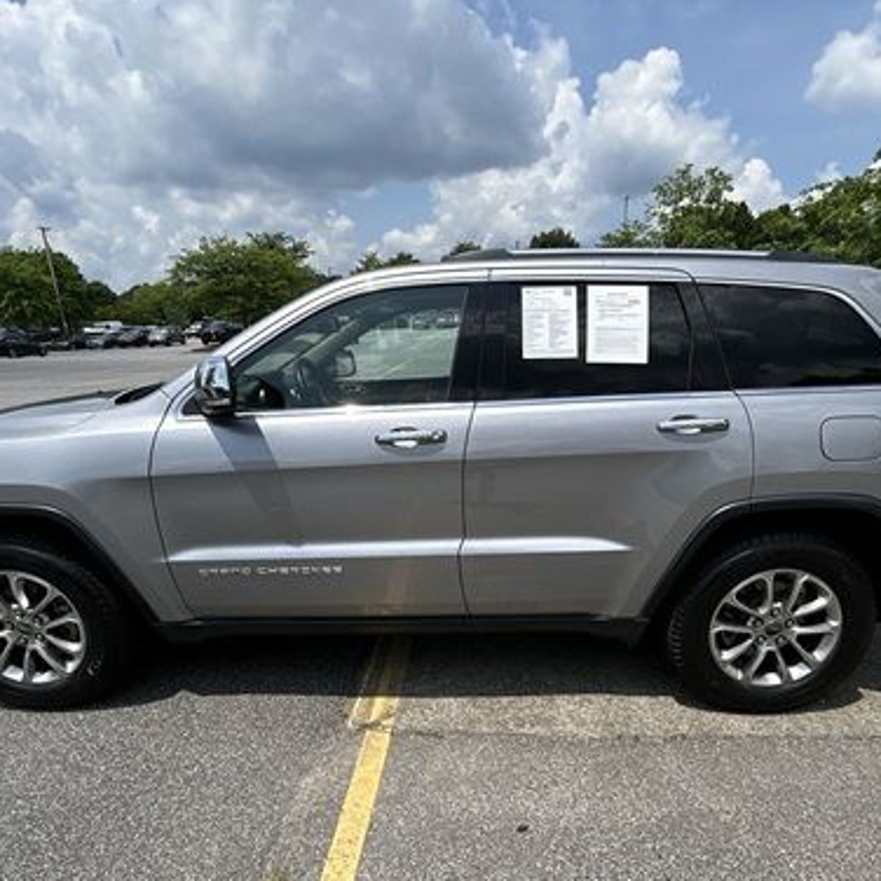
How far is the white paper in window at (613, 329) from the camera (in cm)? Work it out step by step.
Endpoints: (617, 285), (617, 364)
Actual span ≈ 30.1 cm
Apparent span = 364 - 285 = 79 px
Focal length ≈ 790 px
Depth = focal length · actual span / apparent span = 790 · 30.1 / 79 = 301.0 cm
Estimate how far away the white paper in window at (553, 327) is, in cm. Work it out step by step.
Endpoints: (549, 285), (549, 360)
Actual span ≈ 28.5 cm
Apparent span = 360 - 285 = 75 px
Depth = focal length · actual span / apparent span = 790 · 28.5 / 75 = 300.2 cm
